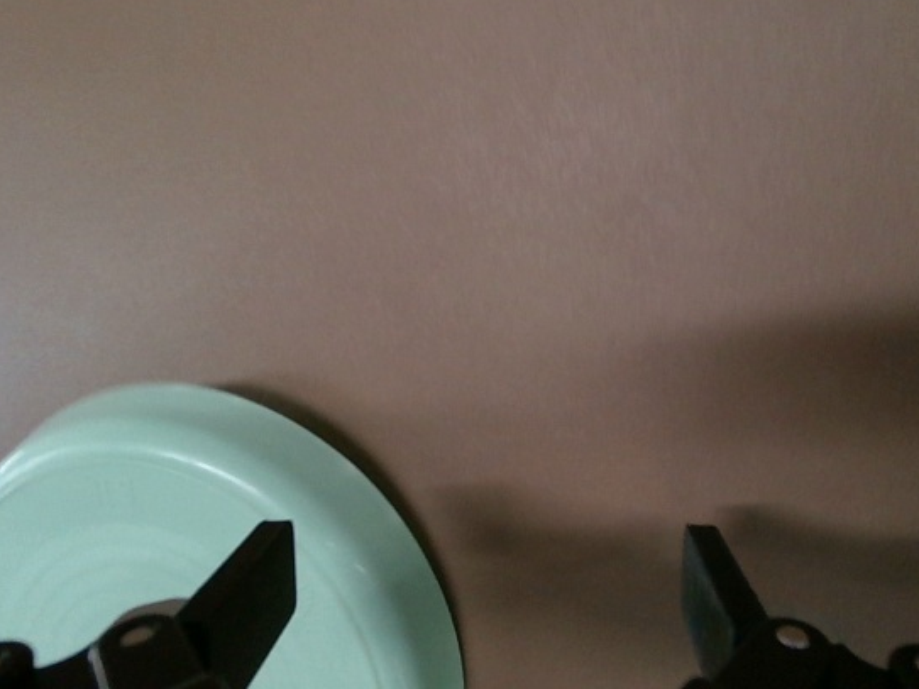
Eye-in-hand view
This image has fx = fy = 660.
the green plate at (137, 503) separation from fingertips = 12 centimeters.
